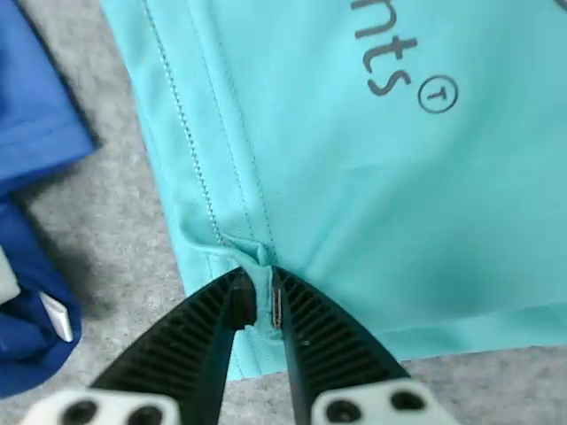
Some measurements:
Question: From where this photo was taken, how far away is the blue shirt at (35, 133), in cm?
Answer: Approx. 13.1 cm

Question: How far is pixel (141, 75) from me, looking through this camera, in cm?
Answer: Approx. 12.5 cm

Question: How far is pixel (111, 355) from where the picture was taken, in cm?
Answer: Approx. 16.6 cm

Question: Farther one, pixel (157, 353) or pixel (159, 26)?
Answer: Pixel (159, 26)

